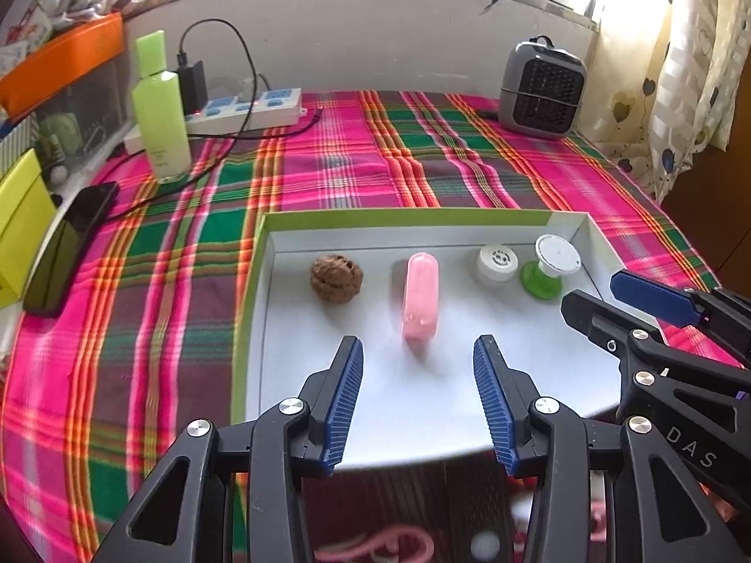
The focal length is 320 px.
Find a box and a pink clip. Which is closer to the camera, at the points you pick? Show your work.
Box: pixel (592, 233), depth ≈ 22.7 cm
Pink clip: pixel (420, 297), depth ≈ 17.2 cm
Depths: 17.2 < 22.7
Closer to the camera: pink clip
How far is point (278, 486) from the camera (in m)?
0.05
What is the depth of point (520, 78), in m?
0.35
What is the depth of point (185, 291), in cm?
17.4
